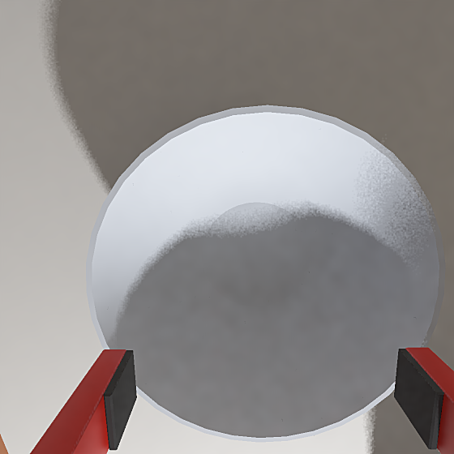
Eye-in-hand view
Q: to reach the surface at [119, 57] the gripper should move how much each direction in its frame
A: left 80 mm, up 126 mm and forward 130 mm
Q: From the tips of the fingers, how far forward along the approach axis is the bowl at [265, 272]?
A: ~127 mm
Q: Please report the left/right offset of the bowl from the gripper.
A: right 13 mm
Q: Could you estimate how far the surface at [263, 352] is from the fingertips of the gripper?
A: ~129 mm
Q: Do I correct left or right to get aligned with the surface at [353, 357]?
A: right
Q: Approach-axis distance from fingertips to the surface at [353, 357], please.
A: ~91 mm
